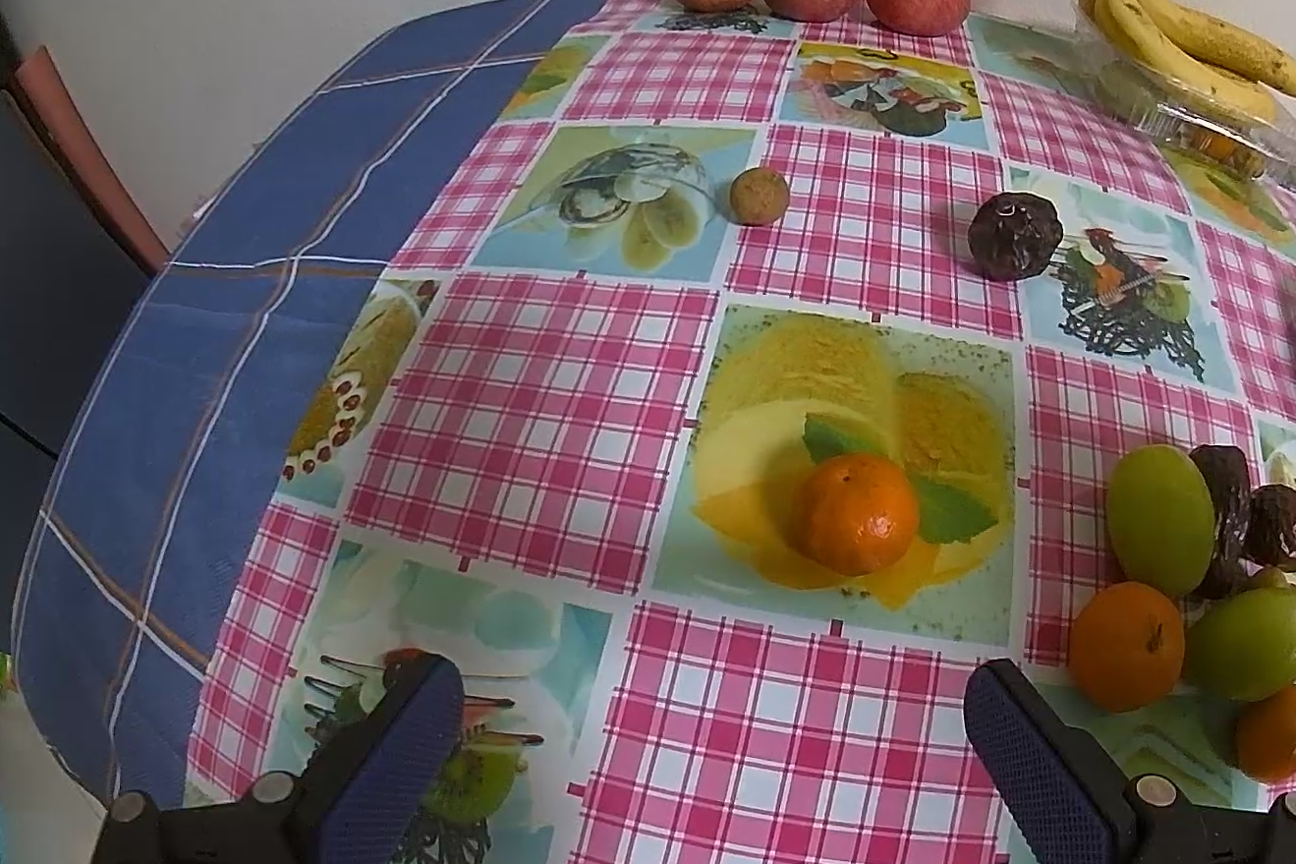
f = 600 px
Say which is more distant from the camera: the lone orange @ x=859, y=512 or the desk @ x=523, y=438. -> the desk
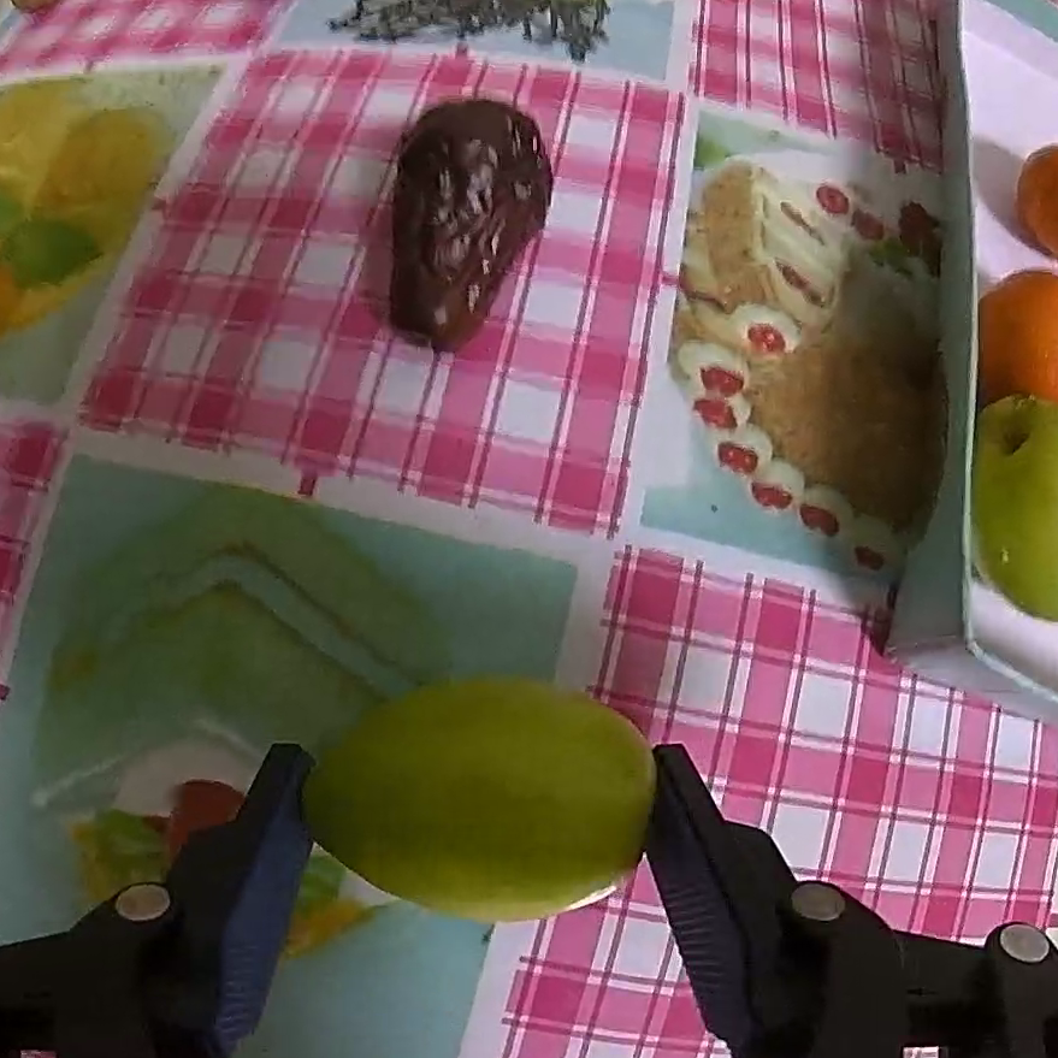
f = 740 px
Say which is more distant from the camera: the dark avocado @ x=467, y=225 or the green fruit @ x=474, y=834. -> the dark avocado
